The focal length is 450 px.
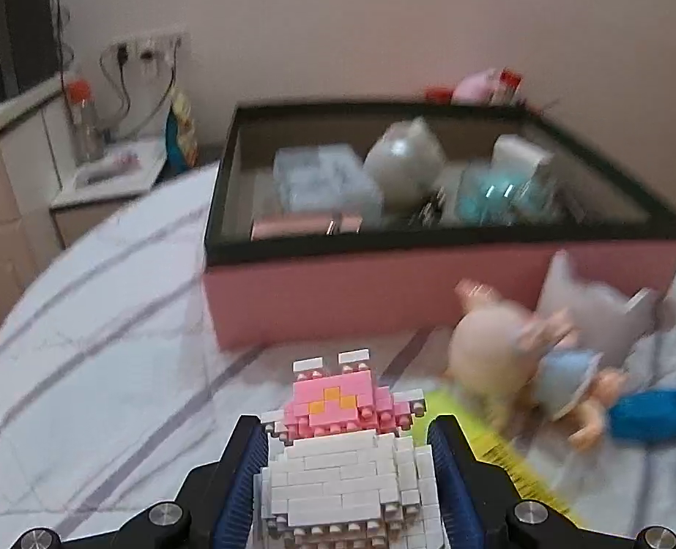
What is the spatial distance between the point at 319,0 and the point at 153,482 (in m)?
1.358

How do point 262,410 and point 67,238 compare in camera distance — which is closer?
point 262,410

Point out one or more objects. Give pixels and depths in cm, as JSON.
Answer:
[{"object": "small doll", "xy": [530, 372], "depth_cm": 16.6}, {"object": "pink storage box", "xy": [428, 275], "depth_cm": 20.4}]

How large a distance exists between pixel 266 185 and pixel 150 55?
1.123 meters

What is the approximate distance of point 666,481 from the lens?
0.141m

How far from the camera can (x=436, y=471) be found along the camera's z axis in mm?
97

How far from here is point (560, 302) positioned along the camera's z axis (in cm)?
18.6

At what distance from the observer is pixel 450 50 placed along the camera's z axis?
1.303m

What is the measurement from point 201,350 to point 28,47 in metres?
1.200

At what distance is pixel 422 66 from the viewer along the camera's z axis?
4.353 feet

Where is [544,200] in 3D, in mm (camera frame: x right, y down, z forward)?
(150, -57, 304)

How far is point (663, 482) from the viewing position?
5.57 inches

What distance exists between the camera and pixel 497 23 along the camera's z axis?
125.9cm

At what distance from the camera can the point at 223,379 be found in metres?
0.194

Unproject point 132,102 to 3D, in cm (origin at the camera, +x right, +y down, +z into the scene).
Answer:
(-63.2, -54.5, 122.8)

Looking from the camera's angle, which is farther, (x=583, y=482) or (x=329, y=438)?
(x=583, y=482)

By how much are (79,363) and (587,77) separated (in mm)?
1780

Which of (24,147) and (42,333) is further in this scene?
(24,147)
